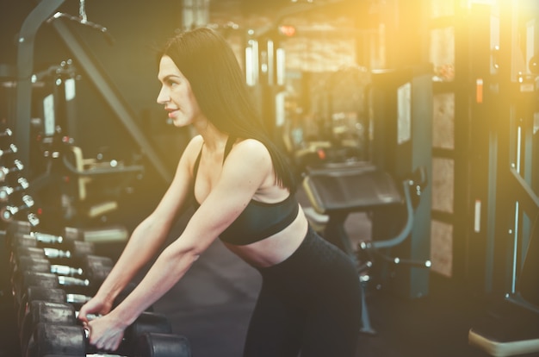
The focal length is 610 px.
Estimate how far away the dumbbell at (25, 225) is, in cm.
277.1
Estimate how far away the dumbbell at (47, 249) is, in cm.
262.5
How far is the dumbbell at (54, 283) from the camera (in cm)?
211.1
